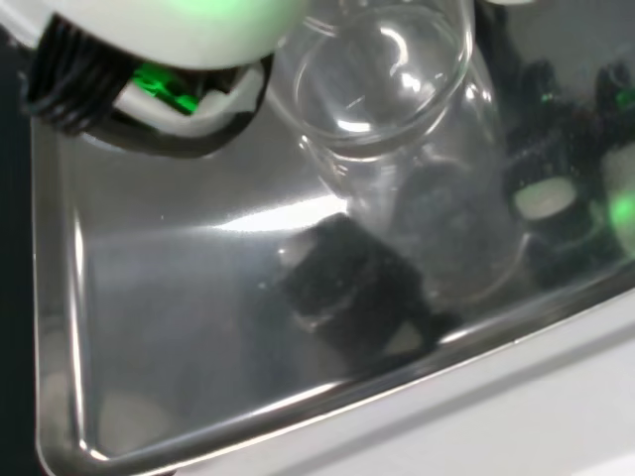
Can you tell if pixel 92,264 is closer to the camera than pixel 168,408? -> No.
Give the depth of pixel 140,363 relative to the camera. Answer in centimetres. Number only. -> 13.4
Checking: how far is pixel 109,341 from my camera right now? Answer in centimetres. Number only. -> 14.0
